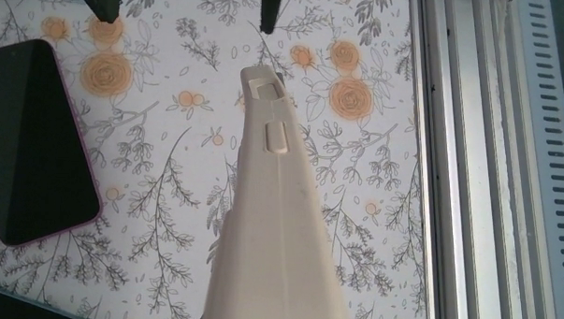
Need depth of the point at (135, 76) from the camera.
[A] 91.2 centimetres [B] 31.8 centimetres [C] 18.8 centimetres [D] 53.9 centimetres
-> B
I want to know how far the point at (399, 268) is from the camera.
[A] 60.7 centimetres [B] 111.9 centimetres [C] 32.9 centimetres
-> C
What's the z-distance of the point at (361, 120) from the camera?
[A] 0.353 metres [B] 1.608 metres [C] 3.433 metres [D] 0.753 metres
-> A
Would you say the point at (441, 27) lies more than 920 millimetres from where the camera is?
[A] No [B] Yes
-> A
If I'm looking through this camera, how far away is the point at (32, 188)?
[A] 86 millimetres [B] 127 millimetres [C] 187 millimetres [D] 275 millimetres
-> D
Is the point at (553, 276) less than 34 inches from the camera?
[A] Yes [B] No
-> A
